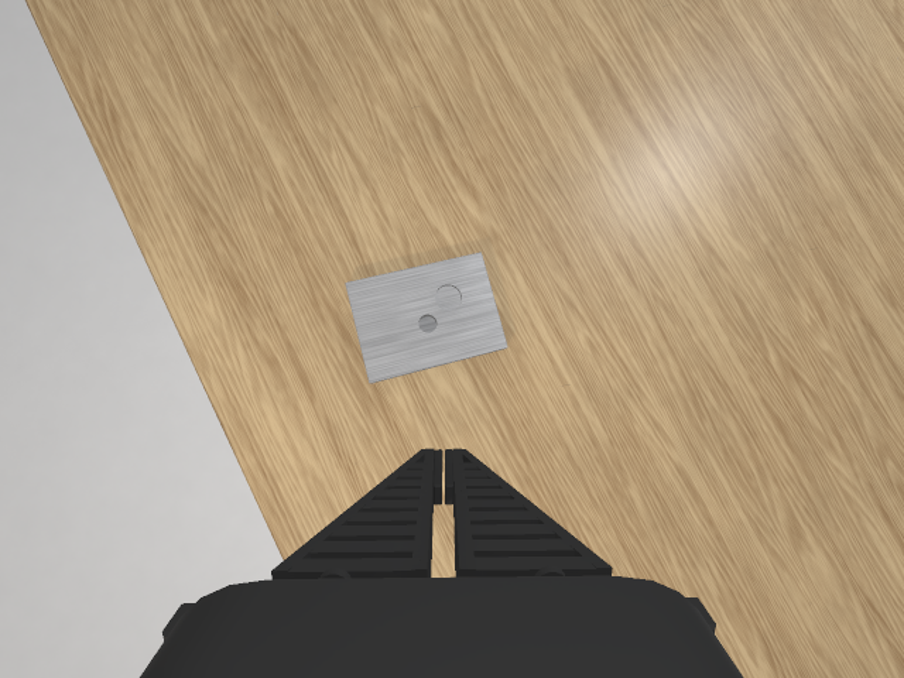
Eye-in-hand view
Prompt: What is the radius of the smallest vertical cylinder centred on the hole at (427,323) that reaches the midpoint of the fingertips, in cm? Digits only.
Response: 7.1

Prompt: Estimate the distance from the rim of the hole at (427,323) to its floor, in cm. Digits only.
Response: 0.8

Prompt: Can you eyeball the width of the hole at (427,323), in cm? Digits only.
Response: 1.4

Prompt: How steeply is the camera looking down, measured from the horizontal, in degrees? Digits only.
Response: 81

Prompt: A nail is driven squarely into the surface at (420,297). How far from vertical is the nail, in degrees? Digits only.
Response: 0

